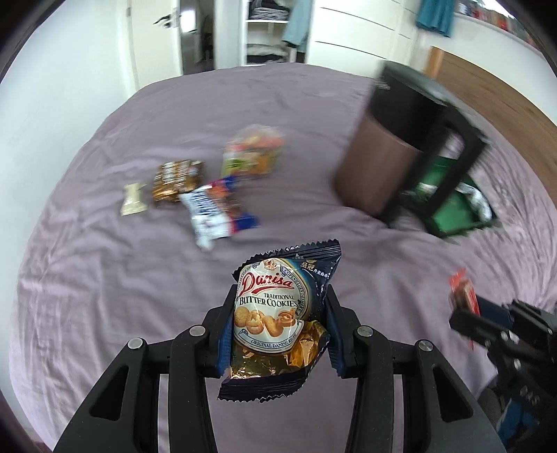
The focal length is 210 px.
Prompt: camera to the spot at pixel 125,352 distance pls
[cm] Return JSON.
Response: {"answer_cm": 6.1}

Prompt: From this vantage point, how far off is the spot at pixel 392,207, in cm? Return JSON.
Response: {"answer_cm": 27.9}

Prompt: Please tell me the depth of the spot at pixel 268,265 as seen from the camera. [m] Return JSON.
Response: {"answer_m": 0.101}

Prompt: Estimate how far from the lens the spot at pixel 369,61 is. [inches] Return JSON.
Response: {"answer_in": 44.0}

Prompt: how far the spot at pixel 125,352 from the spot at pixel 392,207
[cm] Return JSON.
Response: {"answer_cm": 32.7}

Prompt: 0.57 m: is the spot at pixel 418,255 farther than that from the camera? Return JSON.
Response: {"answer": false}

